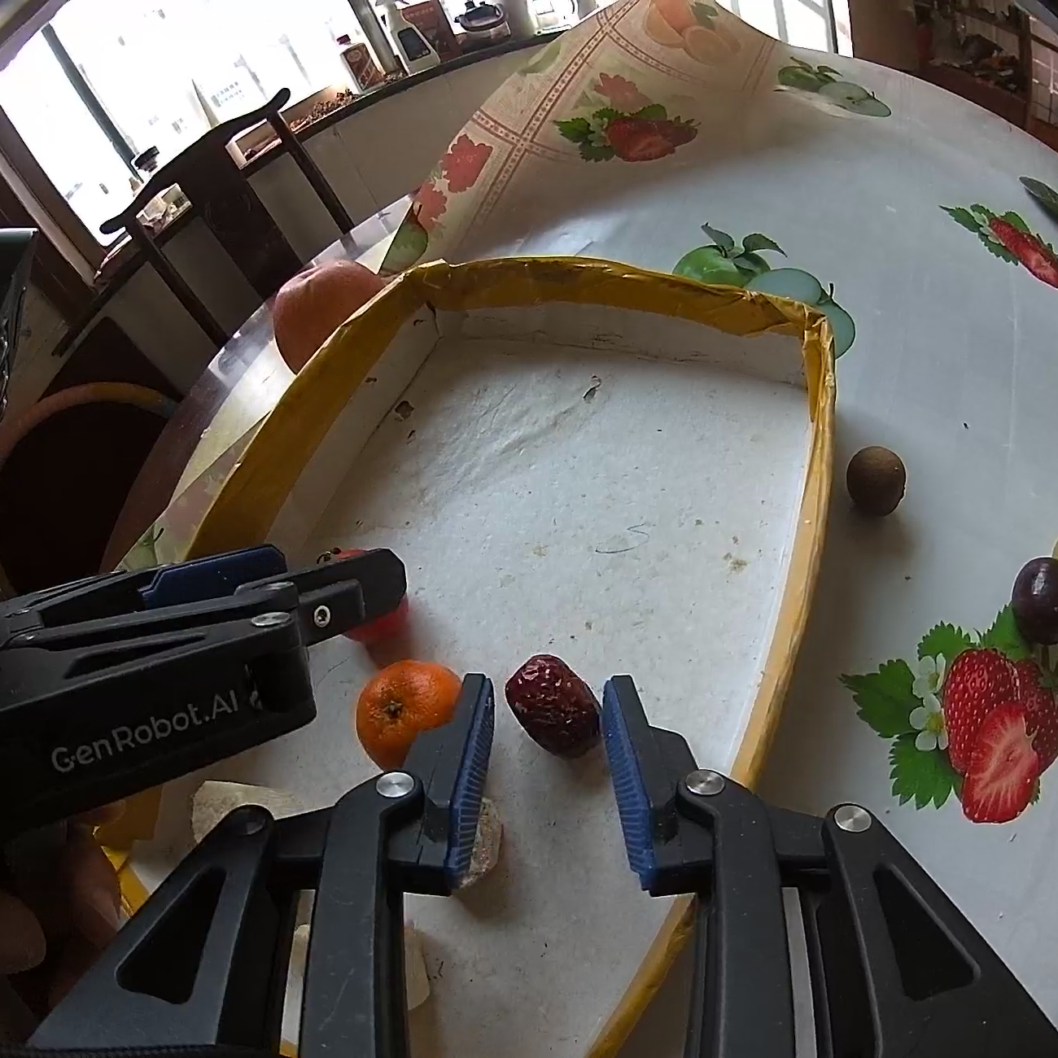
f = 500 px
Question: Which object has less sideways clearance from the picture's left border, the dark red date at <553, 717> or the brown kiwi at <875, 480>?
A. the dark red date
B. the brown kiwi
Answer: A. the dark red date

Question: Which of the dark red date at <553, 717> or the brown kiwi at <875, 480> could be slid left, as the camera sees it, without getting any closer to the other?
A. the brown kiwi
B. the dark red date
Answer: B. the dark red date

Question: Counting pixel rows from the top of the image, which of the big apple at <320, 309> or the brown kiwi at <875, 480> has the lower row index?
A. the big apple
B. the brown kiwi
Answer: A. the big apple

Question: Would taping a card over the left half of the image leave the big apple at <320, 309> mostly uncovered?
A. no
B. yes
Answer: A. no

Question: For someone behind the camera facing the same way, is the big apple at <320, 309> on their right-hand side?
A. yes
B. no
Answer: B. no

